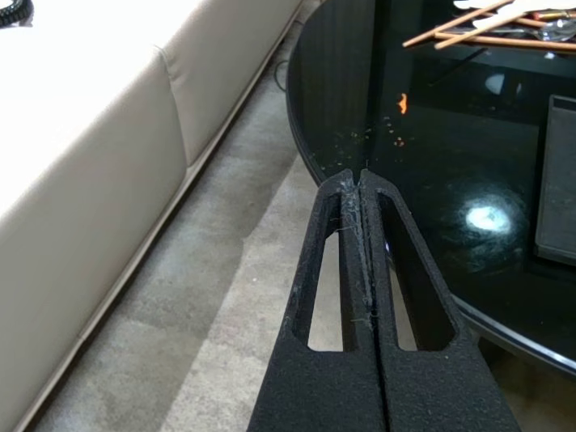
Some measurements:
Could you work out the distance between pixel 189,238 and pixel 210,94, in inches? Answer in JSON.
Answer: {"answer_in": 11.7}
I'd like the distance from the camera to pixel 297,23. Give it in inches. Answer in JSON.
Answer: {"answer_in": 68.8}
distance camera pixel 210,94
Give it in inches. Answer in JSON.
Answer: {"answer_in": 42.0}
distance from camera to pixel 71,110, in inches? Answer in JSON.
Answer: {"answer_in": 28.4}
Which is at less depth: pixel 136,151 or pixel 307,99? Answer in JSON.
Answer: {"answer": "pixel 307,99"}
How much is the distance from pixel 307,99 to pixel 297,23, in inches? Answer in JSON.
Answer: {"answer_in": 46.8}
